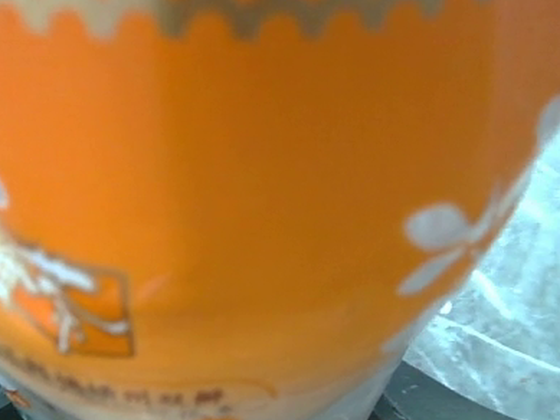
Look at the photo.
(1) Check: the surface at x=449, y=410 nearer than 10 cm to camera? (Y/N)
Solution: Y
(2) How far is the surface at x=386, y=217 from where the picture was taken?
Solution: About 4.8 cm
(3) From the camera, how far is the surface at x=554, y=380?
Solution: About 28.0 cm
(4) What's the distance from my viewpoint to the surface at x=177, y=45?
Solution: About 3.8 cm
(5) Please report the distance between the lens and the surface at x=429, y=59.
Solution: About 4.3 cm
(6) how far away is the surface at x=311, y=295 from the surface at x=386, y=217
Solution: About 0.9 cm
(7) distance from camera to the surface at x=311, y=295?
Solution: About 4.9 cm
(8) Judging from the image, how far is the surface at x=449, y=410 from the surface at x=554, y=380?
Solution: About 23.7 cm
